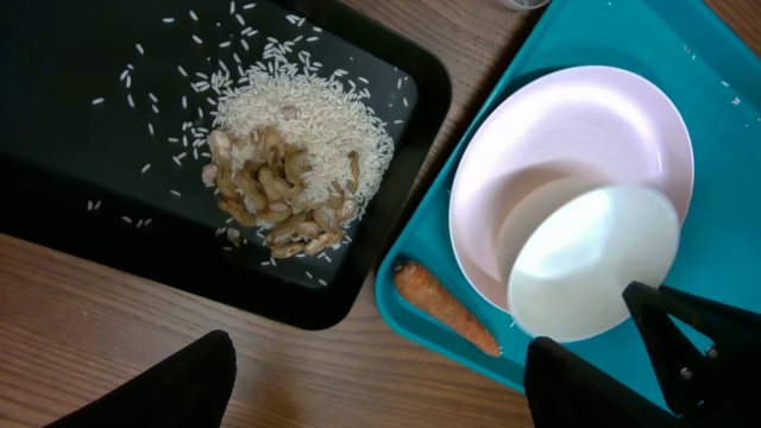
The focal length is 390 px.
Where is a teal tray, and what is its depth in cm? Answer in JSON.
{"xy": [656, 37], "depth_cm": 26.7}
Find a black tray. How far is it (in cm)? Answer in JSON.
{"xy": [77, 146], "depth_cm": 23.4}
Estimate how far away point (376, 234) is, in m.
0.26
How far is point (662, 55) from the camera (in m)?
0.27
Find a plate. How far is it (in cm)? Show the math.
Location: (590, 124)
Edge pixels: (451, 231), (679, 115)
Size in pixels = √((679 - 451)² + (231 - 115)²) = 256 px
Real size ≈ 17.8 cm
Distance from the camera = focal length × real size / size in pixels = 390 × 17.8 / 256 = 27.1 cm
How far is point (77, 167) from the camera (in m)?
0.24
